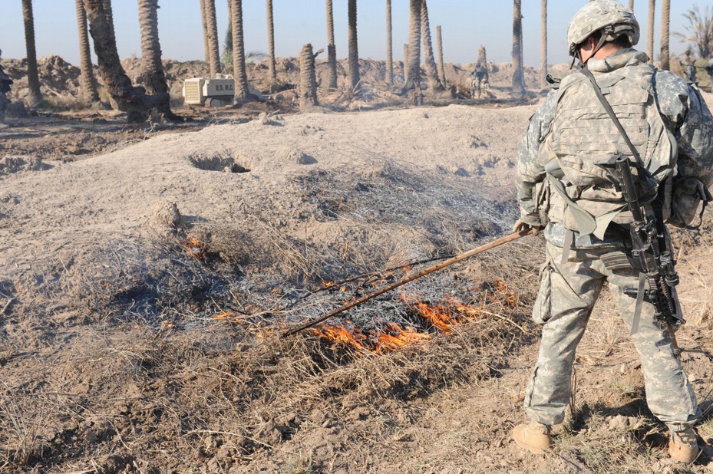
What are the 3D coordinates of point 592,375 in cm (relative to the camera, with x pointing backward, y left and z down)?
(-363, -135, 79)

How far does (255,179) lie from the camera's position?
20.3 feet

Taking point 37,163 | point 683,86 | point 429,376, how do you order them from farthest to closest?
1. point 37,163
2. point 429,376
3. point 683,86

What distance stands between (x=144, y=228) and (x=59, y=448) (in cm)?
223

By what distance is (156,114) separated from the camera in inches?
508

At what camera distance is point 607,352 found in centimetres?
389

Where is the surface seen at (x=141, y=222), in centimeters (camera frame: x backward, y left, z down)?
(-508, 173, -12)

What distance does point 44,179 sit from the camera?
231 inches

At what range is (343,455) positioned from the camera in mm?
3021

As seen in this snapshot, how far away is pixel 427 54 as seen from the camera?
78.9ft

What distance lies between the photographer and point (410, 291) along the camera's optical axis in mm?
4857

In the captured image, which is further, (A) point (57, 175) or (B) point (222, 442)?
(A) point (57, 175)

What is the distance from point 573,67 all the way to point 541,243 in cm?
323

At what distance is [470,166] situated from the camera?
801 centimetres

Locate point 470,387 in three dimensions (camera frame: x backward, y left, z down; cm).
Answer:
(-373, -67, 89)

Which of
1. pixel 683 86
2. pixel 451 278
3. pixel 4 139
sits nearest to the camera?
pixel 683 86

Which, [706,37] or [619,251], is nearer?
[619,251]

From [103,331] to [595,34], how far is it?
328 cm

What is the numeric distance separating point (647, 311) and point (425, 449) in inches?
48.3

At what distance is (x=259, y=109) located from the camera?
16462 mm

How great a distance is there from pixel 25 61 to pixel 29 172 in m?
23.8

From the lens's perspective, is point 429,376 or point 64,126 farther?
point 64,126

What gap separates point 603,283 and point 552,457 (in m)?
0.81
